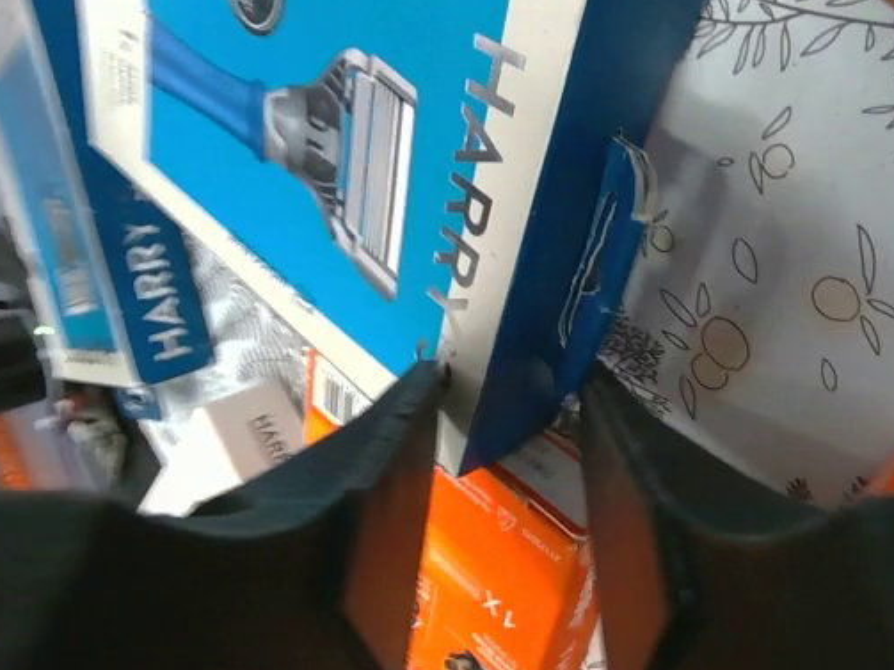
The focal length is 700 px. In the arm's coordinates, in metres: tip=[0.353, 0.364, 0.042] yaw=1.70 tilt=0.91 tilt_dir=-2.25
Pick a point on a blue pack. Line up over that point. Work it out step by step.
Blue pack: pixel (114, 294)
Where the gripper would land: (509, 374)
Error right in the image ≈ -0.204 m
Error up in the image ≈ -0.018 m (measured in the arm's xy plane; from this camera angle, the point appears above the landing spot)
Image right, in the arm's axes = (cos(yaw), sin(yaw)) = (cos(1.70), sin(1.70)) = (-0.129, 0.992)
Image up, in the arm's axes = (-sin(yaw), cos(yaw)) = (-0.992, -0.129)
Move = error right × image right + error up × image up = -0.204 × (-0.129, 0.992) + (-0.018) × (-0.992, -0.129) = (0.044, -0.200) m
Goal = tip + move = (0.353, 0.364) + (0.044, -0.200) = (0.397, 0.164) m
Distance to move = √(0.044² + (-0.200)²) = 0.205 m
Lined up before moving (within 0.02 m)? 0.205 ≥ 0.02, so no
